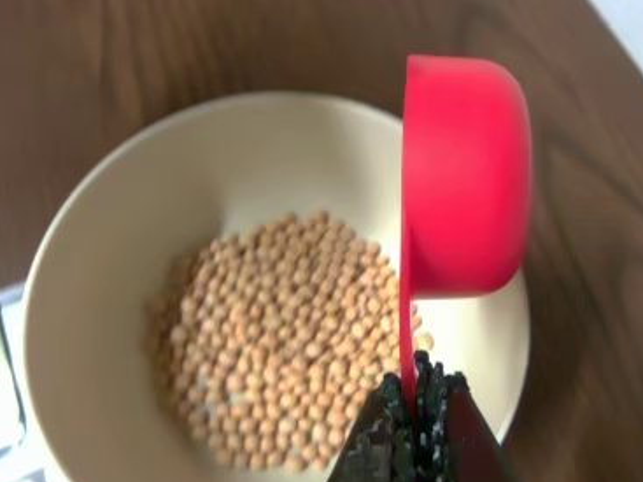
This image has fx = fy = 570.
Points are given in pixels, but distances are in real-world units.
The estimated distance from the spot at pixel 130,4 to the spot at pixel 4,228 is 160 millimeters.
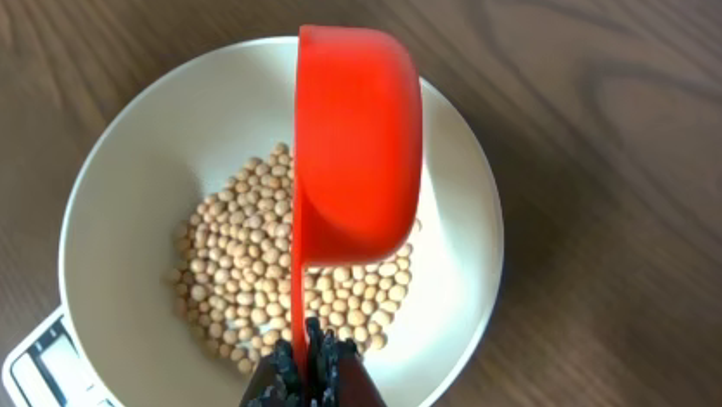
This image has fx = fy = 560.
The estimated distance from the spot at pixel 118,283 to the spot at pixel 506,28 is 270 millimeters.
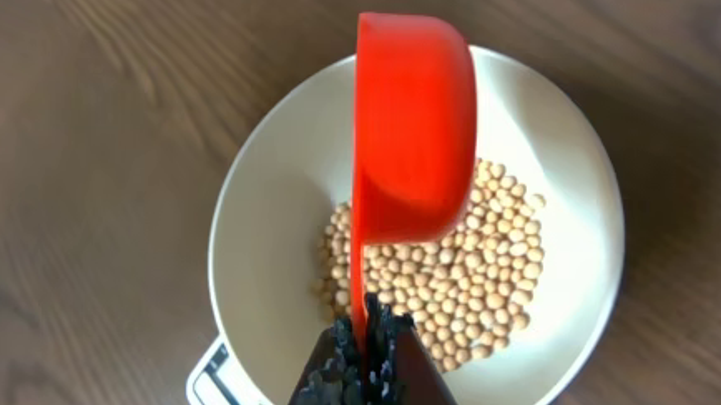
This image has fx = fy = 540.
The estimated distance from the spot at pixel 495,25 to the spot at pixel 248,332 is 243 millimeters.
